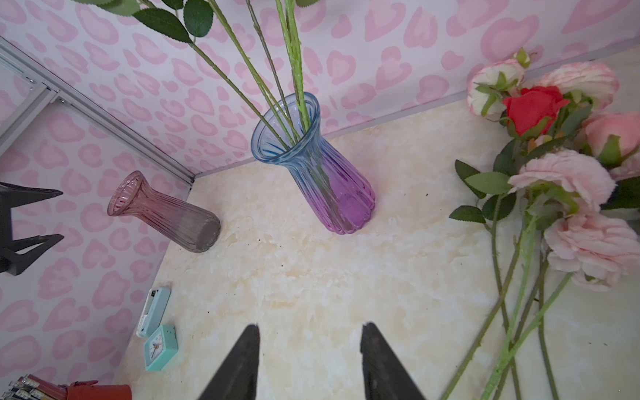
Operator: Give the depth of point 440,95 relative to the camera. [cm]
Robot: 49.9 centimeters.
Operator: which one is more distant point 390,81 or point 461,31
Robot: Point 390,81.
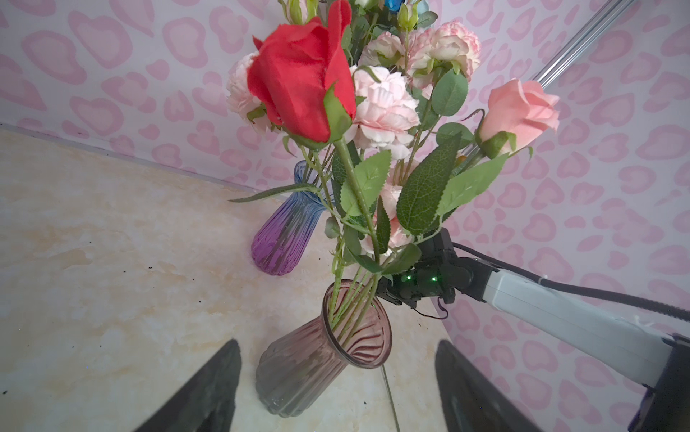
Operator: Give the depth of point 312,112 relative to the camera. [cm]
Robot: 11.6 centimeters.
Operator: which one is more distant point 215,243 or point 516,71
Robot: Point 516,71.
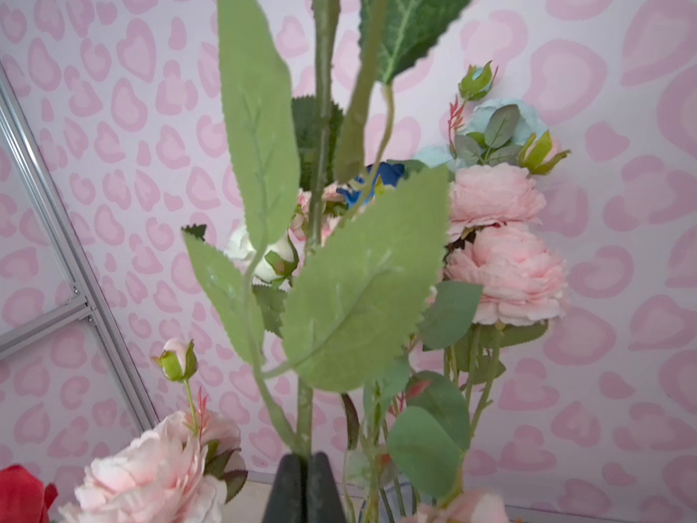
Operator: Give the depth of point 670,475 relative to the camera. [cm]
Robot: 47.2 centimeters.
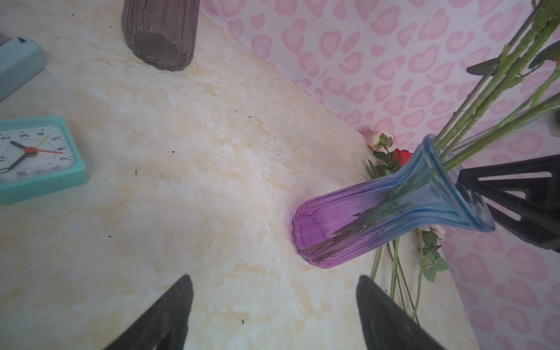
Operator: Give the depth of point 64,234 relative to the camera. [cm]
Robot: 18.1 centimeters.
